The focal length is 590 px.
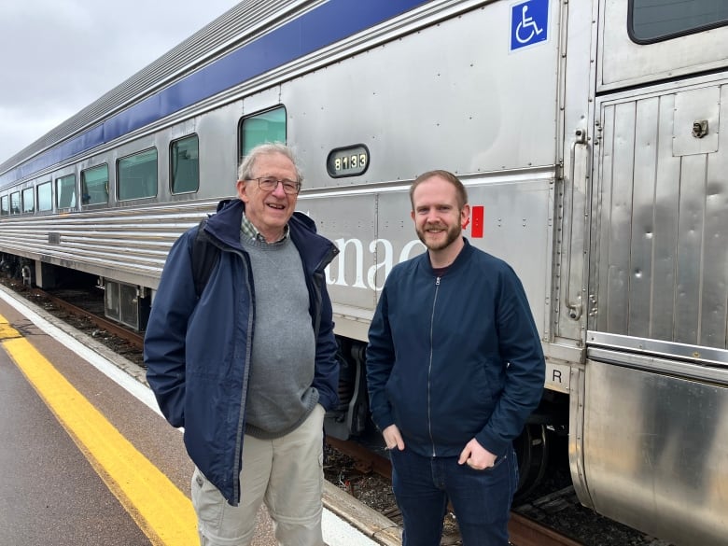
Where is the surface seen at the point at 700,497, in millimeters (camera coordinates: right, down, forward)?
(1050, 702, 1833)

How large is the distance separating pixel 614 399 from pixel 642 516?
406mm

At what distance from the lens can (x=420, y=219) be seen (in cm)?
176

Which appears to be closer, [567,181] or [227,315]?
[227,315]

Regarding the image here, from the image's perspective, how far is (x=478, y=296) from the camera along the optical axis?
5.65 feet

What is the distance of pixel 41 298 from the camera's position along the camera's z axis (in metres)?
12.3

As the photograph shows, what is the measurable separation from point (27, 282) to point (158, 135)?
413 inches

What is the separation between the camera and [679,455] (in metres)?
1.87

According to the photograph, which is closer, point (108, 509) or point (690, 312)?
point (690, 312)

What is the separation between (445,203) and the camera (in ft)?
5.62

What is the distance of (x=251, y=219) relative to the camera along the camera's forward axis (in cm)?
192

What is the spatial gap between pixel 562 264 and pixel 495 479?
0.83 meters

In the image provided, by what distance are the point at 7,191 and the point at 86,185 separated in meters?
8.08

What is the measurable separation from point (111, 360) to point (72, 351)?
2.75 ft

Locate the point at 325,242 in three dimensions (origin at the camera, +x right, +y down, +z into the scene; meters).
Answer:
(-0.14, -0.11, 2.10)

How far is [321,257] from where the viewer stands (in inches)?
80.8

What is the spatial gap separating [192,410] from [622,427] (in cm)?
142

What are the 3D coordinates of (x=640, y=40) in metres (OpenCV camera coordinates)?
(0.92, -0.77, 1.95)

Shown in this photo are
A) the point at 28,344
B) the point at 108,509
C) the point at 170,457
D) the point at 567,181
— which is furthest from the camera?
the point at 28,344

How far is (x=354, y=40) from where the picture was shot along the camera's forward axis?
3.11 m

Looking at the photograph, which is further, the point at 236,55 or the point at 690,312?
the point at 236,55

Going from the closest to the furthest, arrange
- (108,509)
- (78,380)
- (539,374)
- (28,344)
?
(539,374) → (108,509) → (78,380) → (28,344)

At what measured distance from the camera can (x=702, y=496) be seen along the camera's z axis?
5.99ft
